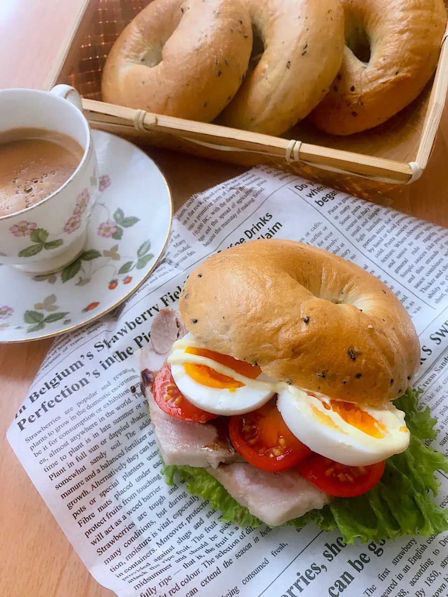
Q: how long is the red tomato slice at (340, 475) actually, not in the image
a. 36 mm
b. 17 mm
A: a
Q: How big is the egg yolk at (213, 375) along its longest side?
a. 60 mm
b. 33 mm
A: b
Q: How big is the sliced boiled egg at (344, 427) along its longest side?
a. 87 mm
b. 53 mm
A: b
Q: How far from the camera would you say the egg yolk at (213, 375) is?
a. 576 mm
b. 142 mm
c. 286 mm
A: c
